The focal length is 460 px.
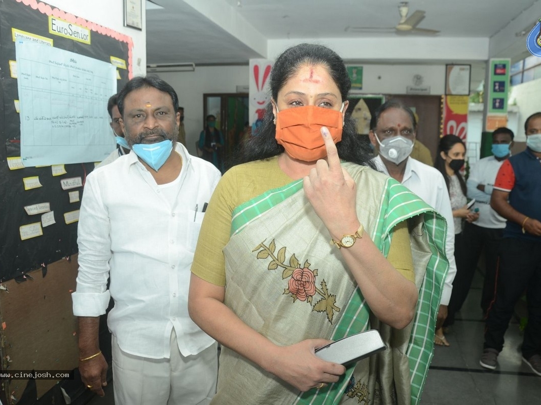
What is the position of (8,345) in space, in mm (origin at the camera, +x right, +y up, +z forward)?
(-1152, -630, 2023)

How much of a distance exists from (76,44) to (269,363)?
2.04 metres

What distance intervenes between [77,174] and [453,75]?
297 inches

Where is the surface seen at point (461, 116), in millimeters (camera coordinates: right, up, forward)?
(3545, 1608, 8447)

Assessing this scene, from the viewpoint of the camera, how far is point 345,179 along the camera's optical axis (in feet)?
3.23

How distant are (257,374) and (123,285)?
74 cm

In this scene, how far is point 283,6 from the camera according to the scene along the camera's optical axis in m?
5.71

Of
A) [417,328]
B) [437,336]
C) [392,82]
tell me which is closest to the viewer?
[417,328]

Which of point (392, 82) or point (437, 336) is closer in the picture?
point (437, 336)

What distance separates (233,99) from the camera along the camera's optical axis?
9573 mm

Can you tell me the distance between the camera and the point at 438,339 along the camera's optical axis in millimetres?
3591

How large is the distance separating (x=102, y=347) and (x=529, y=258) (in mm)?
2781

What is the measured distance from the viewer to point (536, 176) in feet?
9.79

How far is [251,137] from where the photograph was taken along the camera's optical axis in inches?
52.9

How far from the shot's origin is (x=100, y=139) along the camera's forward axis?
265 cm

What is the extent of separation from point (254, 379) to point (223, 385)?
12 cm

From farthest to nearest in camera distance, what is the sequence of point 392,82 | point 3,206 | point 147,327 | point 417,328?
point 392,82 > point 3,206 > point 147,327 > point 417,328

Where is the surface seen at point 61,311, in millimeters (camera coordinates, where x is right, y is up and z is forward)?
(-1099, -574, 2413)

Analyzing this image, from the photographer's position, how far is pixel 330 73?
3.82 ft

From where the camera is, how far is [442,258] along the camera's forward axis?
3.89 ft

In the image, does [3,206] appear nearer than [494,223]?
Yes

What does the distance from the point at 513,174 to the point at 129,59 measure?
2.63 metres
